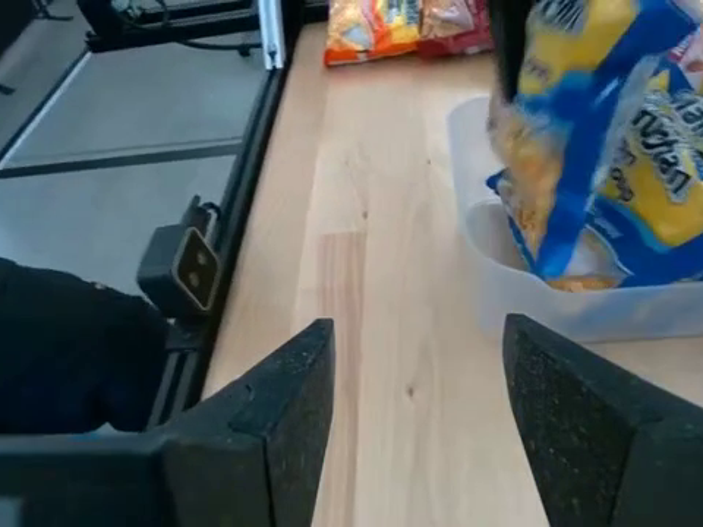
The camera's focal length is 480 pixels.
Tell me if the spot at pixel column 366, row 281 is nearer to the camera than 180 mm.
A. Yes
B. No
B. No
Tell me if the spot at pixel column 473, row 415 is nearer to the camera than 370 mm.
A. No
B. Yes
B. Yes
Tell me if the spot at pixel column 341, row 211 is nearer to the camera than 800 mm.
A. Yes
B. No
A. Yes
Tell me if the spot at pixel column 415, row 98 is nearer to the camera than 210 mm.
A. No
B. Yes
A. No
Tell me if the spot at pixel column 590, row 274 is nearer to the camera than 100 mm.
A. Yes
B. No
B. No
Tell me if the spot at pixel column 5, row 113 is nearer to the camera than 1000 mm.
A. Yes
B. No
B. No
